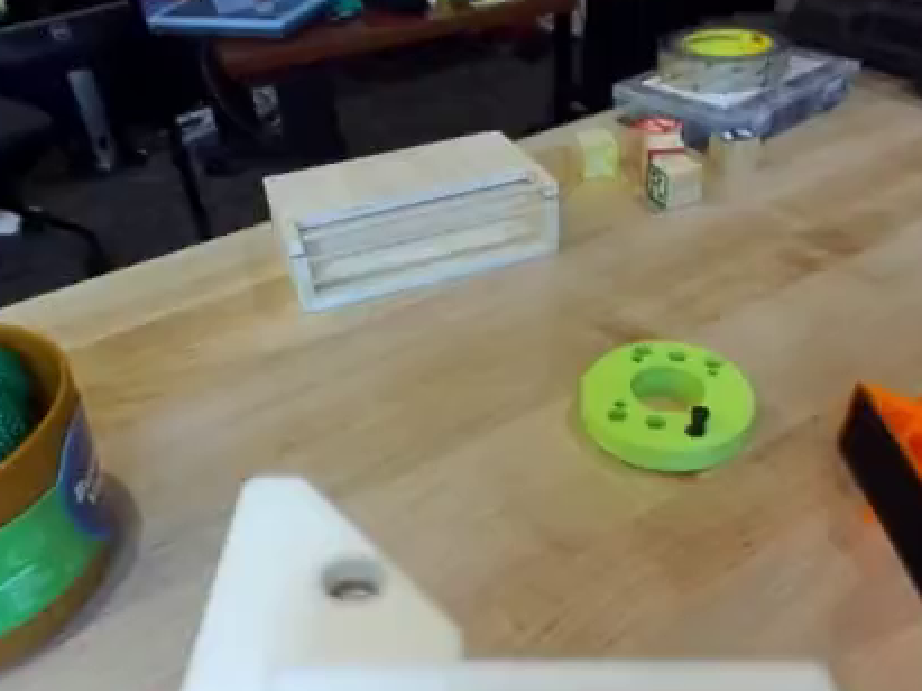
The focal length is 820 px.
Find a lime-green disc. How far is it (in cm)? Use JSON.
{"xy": [665, 393], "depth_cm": 44.6}
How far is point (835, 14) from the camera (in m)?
0.80
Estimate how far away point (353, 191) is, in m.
0.56
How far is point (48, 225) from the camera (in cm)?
259.8
